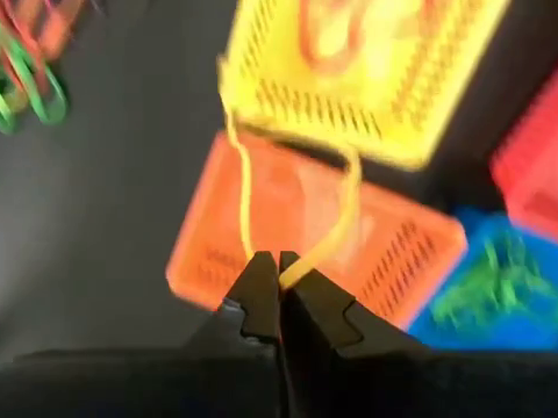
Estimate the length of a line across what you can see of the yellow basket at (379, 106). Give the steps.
Actual span ~ 12.2 cm
Edges: (221, 84), (466, 84)
Span in pixels = 466 - 221 = 245 px
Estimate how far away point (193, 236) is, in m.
0.241
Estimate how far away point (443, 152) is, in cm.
25.3
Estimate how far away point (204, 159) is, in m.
0.273
